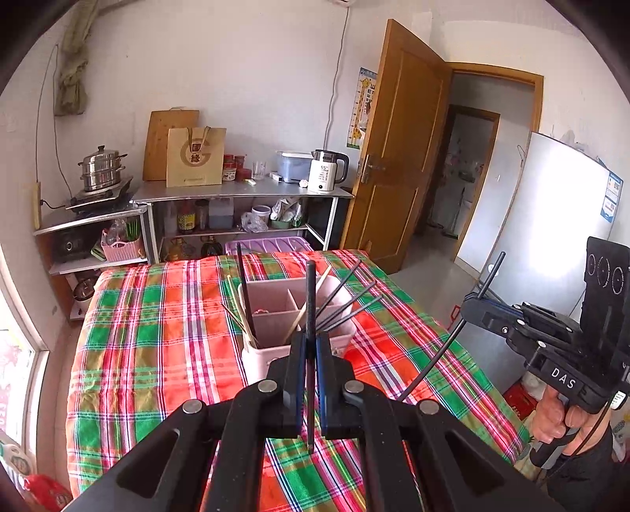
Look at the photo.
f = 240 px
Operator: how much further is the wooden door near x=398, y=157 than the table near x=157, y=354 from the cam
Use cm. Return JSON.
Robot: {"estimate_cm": 105.7}
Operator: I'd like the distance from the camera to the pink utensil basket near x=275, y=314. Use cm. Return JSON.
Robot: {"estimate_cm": 30.8}
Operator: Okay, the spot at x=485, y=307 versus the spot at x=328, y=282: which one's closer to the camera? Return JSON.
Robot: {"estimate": "spot at x=485, y=307"}
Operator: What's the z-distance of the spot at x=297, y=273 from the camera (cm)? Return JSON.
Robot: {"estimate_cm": 60.6}
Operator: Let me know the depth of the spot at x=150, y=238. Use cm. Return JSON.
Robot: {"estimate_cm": 98.7}
